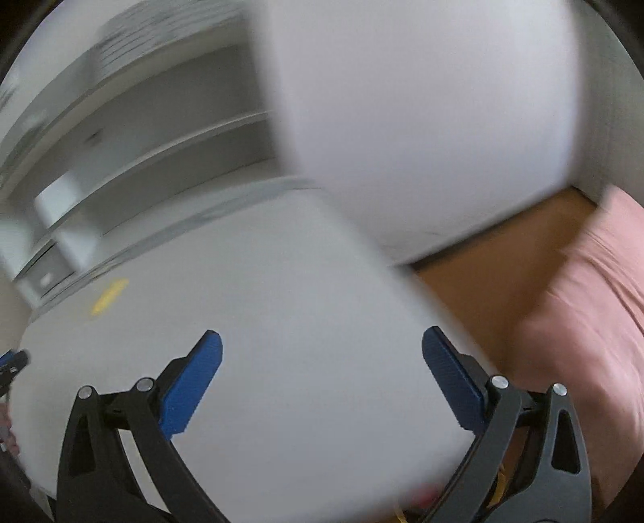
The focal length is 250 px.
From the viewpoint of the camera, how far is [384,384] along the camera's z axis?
0.151 metres

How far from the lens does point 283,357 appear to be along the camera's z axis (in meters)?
0.177

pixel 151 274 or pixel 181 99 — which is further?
pixel 181 99

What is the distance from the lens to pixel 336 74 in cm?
48.4

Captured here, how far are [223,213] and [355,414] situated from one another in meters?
0.339

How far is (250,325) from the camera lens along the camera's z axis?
0.664 ft

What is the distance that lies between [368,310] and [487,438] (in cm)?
15.6

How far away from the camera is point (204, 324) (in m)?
0.208

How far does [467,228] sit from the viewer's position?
1089 mm

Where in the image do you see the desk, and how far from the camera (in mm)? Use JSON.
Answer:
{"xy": [302, 342], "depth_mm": 185}

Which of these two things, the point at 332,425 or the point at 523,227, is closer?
the point at 332,425

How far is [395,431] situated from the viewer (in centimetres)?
12.5

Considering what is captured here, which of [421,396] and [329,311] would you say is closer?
[421,396]

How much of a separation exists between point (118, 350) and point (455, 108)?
1.045 meters

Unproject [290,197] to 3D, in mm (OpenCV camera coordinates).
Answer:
(-48, -99, 362)

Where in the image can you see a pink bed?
(583, 322)

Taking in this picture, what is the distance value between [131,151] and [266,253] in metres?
0.438

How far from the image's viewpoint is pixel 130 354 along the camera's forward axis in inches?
7.32

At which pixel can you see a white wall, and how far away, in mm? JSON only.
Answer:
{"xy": [423, 120], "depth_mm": 649}

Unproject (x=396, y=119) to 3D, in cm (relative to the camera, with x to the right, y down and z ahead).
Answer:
(21.8, -42.2, 62.0)
